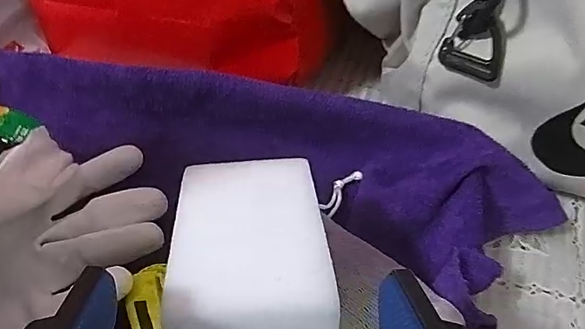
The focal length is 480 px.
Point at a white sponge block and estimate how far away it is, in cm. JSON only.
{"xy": [248, 298], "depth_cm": 13.1}
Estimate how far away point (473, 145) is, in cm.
21.4
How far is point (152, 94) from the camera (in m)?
0.279
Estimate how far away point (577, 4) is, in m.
0.170
